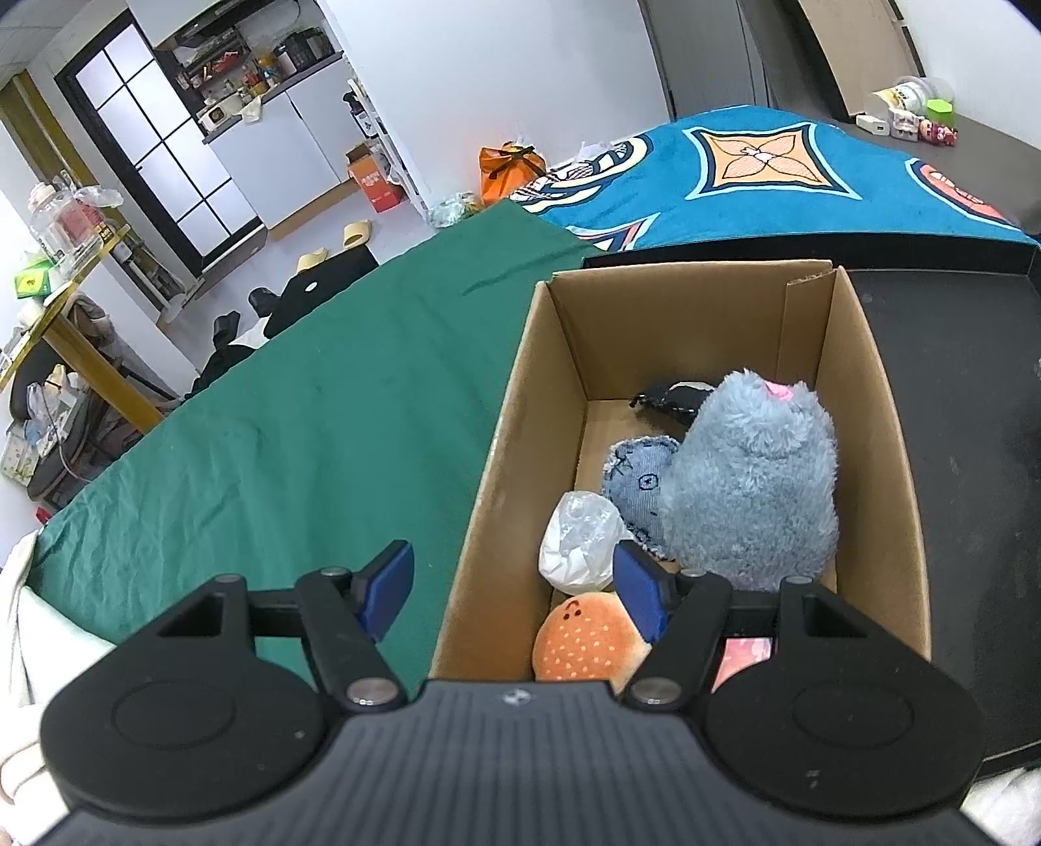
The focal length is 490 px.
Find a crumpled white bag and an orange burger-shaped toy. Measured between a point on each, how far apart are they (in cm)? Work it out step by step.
Crumpled white bag: at (580, 541), depth ≈ 18.5 cm
Orange burger-shaped toy: at (586, 641), depth ≈ 16.6 cm
Offset across the image ≈ 3.5 cm
Depth offset = 18.5 - 16.6 = 1.9 cm
Distance = sqrt(offset across the image^2 + depth offset^2) = sqrt(3.5^2 + 1.9^2) = 4.0 cm
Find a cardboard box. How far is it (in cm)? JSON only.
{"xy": [866, 404], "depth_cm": 14.8}
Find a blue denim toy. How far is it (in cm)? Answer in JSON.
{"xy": [638, 469], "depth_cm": 21.5}
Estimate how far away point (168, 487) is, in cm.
44.8
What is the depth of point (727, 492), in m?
0.153
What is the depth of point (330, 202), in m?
2.131
